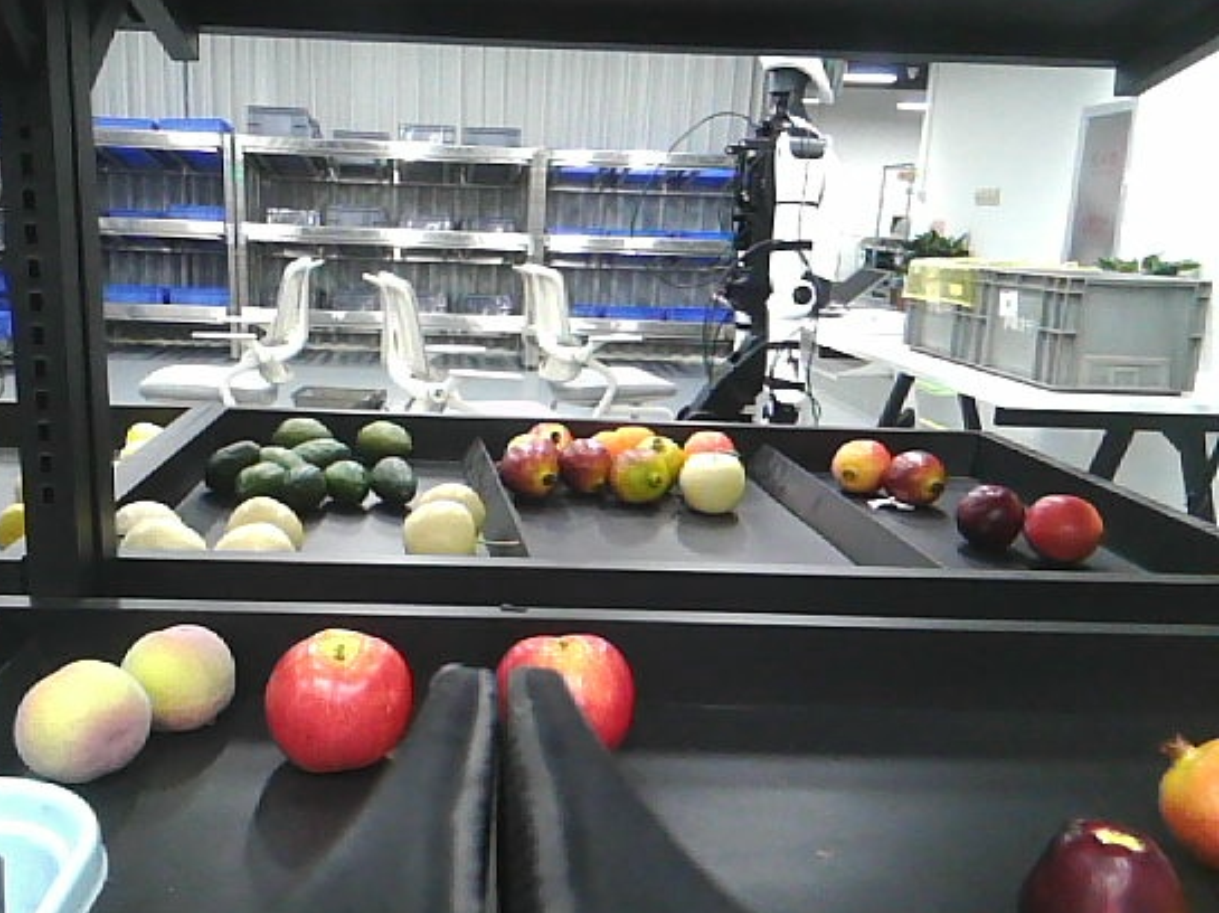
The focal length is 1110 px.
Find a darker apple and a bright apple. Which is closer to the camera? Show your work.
Darker apple: at (1063, 524), depth: about 120.5 cm
Bright apple: at (341, 685), depth: about 71.5 cm
Compare the depths: 71.5 < 120.5
Answer: bright apple
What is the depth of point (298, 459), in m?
1.403
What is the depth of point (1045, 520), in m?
1.217
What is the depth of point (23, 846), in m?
0.417
